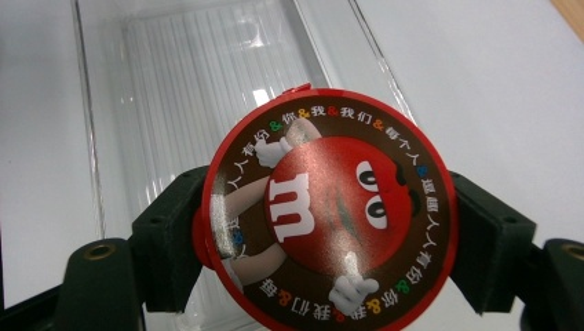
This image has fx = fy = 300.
Determine whether the point at column 444, row 43 or the point at column 87, row 311 is closer to the camera.
point at column 87, row 311
depth of the point at column 287, row 122
Answer in millimetres. Just the number.
84
In the actual world, the point at column 471, row 64 is how far from the point at column 372, row 290 in millimetres? Just the number.
266
Looking at this photo, is the point at column 119, row 127 or the point at column 372, row 290 farther from where the picture was taken?
point at column 119, row 127
